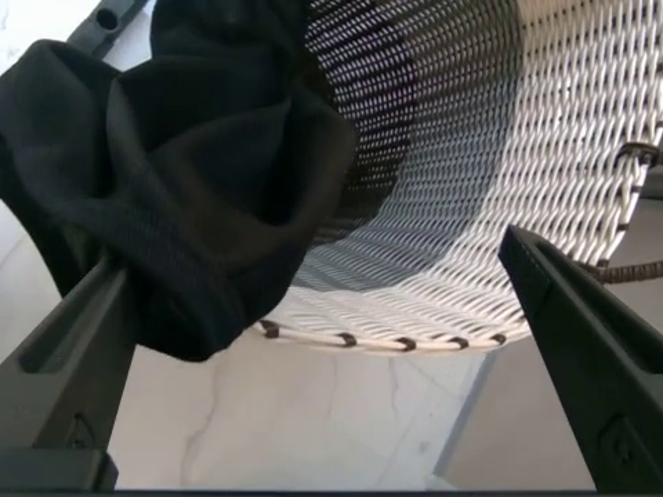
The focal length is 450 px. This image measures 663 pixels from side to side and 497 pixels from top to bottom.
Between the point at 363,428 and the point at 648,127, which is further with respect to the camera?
the point at 363,428

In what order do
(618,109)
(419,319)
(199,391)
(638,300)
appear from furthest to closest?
(638,300), (199,391), (618,109), (419,319)

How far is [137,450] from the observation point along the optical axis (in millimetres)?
593

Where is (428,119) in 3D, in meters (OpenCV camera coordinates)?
(0.125, -0.167, 0.588)

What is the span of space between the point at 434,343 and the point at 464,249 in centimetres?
20.5

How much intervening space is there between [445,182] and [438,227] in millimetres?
68

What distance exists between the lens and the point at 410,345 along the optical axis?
0.255m

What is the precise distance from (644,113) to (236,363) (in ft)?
1.873

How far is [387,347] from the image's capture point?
0.248m

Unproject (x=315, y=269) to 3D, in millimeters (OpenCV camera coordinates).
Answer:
(-17, 23, 470)

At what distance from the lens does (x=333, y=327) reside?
0.819 feet

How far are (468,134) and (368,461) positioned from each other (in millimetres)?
644

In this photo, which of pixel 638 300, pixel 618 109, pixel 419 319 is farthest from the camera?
pixel 638 300

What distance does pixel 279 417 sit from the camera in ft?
2.389

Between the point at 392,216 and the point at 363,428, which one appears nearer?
the point at 392,216

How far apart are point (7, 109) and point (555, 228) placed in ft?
1.332

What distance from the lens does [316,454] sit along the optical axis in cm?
78.8

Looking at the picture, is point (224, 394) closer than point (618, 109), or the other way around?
point (618, 109)

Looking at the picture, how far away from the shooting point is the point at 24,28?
45.6cm

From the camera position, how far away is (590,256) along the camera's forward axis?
362mm

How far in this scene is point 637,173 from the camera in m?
0.387

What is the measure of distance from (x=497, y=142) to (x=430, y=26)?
0.544 ft

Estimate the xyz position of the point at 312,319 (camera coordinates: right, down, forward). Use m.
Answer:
(-0.011, 0.041, 0.259)
